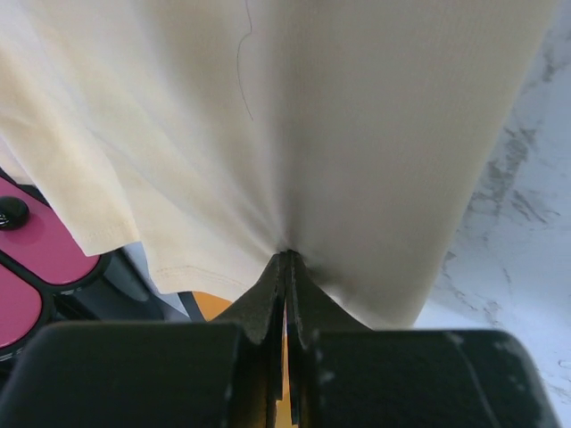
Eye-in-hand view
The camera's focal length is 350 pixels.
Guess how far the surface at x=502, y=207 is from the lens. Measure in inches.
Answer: 3.1 in
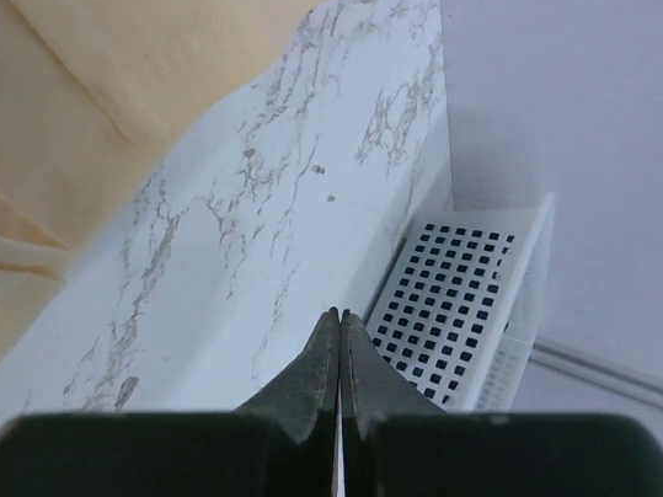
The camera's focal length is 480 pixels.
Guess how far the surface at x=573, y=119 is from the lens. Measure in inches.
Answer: 13.8 in
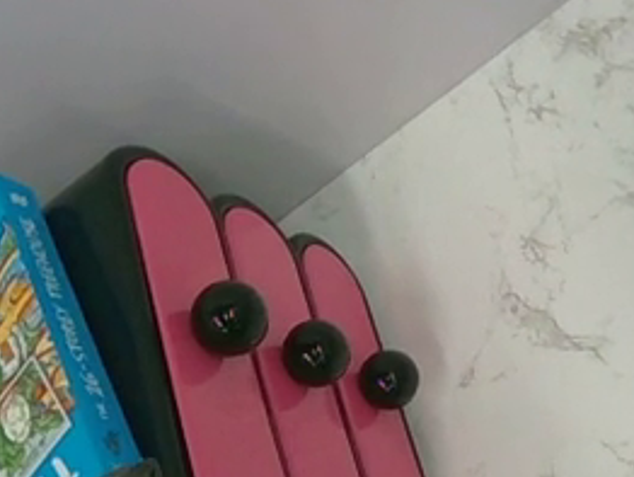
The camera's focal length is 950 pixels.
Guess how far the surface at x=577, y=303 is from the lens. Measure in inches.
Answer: 18.1 in
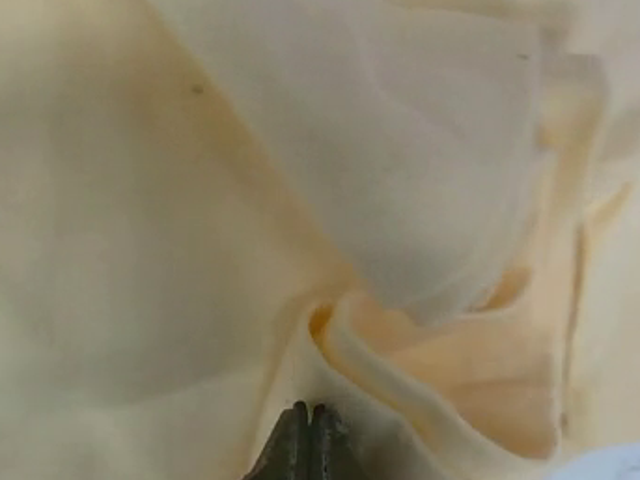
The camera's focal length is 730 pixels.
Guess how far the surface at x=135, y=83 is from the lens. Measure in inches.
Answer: 5.2 in
